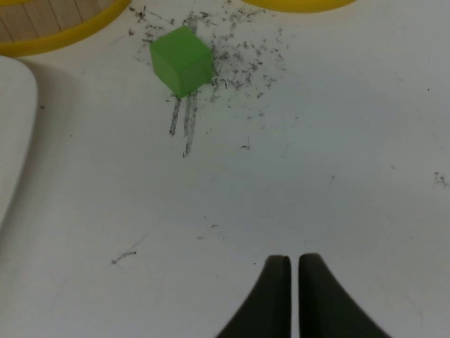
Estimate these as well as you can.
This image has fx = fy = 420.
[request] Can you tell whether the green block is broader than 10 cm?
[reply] nope
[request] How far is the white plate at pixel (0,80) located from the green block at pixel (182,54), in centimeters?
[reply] 13.1 cm
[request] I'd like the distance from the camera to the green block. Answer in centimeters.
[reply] 32.2 cm
